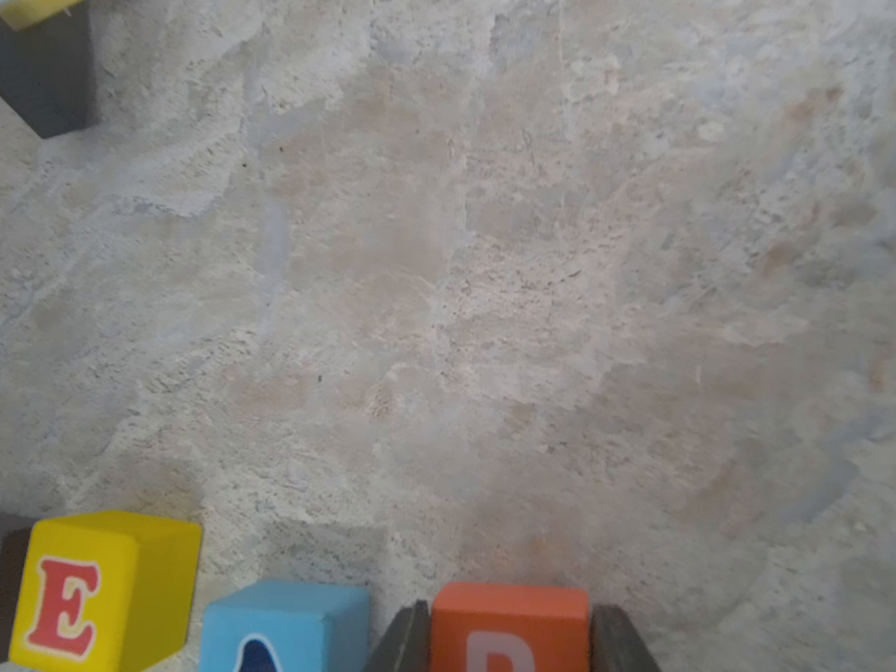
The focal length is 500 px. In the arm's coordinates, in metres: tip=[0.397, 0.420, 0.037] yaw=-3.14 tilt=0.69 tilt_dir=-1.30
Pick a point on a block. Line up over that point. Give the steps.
Block: at (107, 585)
Where the gripper would land: (511, 631)
Offset right in the picture ≈ -0.093 m
Offset up in the picture ≈ 0.002 m
Picture right, in the arm's axes = (cos(yaw), sin(yaw)) = (cos(-3.14), sin(-3.14)) = (-1.000, -0.002)
Picture up, in the arm's axes = (-sin(yaw), cos(yaw)) = (0.002, -1.000)
Move = offset right × picture right + offset up × picture up = -0.093 × (-1.000, -0.002) + 0.002 × (0.002, -1.000) = (0.093, -0.002) m
Target = tip + move = (0.397, 0.420) + (0.093, -0.002) = (0.490, 0.418) m
Length of the move = √(0.093² + (-0.002)²) = 0.093 m
Already lined up (within 0.02 m)? 0.093 ≥ 0.02, so no
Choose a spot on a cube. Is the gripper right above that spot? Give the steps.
Cube: at (286, 635)
Where the gripper would land: (511, 631)
Offset right in the picture ≈ -0.048 m
Offset up in the picture ≈ -0.004 m
Picture right, in the arm's axes = (cos(yaw), sin(yaw)) = (cos(-3.14), sin(-3.14)) = (-1.000, -0.002)
Picture up, in the arm's axes = (-sin(yaw), cos(yaw)) = (0.002, -1.000)
Move = offset right × picture right + offset up × picture up = -0.048 × (-1.000, -0.002) + (-0.004) × (0.002, -1.000) = (0.048, 0.004) m
Target = tip + move = (0.397, 0.420) + (0.048, 0.004) = (0.445, 0.424) m
Length of the move = √(0.048² + 0.004²) = 0.048 m
Lined up (within 0.02 m)? 0.048 ≥ 0.02, so no
